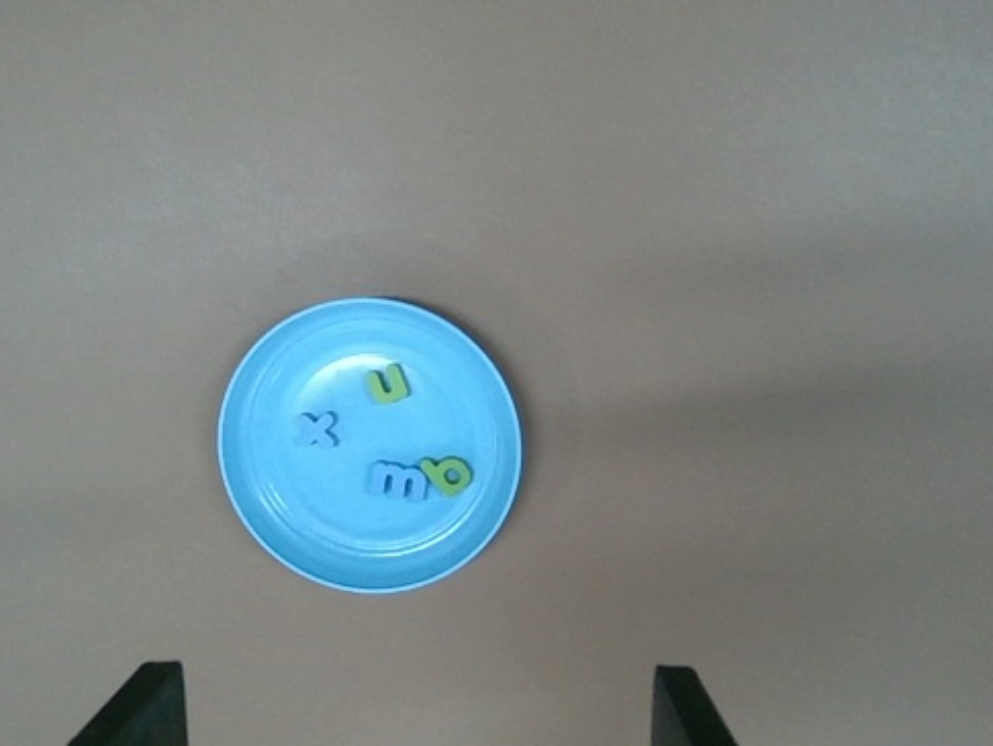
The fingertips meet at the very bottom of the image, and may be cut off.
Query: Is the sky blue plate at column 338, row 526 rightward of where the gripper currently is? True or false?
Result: false
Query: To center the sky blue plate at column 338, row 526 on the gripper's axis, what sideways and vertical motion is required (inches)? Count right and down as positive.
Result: -3.2, 2.0
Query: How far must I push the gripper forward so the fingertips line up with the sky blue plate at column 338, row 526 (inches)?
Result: 15.1
